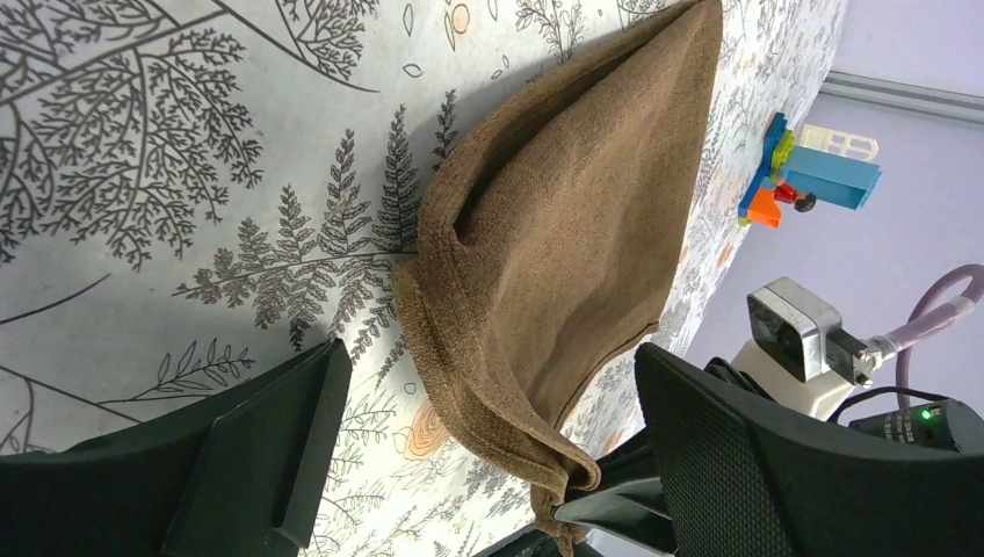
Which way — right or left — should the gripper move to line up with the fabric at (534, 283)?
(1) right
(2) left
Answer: (1)
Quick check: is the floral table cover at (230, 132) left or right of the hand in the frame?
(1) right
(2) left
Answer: (2)
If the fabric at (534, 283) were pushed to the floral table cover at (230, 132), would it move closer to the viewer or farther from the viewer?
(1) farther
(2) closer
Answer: (2)
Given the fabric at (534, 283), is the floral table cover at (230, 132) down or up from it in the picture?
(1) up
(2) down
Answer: (1)
